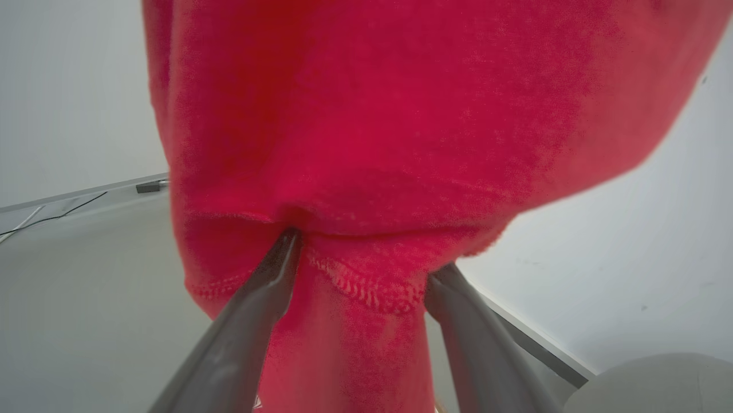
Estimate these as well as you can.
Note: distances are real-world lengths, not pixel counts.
Distance of pixel (x=480, y=284) relative to pixel (x=628, y=309)? No need to be exact.
~28 cm

Where along the depth axis is pixel (x=535, y=267), counting from the camera? No need to be exact.
~57 cm

Depth ordering question: pixel (x=115, y=292) in front of pixel (x=480, y=284) relative to the camera?
Yes

Checking: how far is pixel (x=649, y=316) from my camera right now? No need to be exact.
~45 cm

Give me the range from the camera to pixel (x=89, y=293). No need to be exact.
~49 cm

How much is the distance from pixel (x=89, y=293) to pixel (x=115, y=292)? No need to be exact.
~4 cm

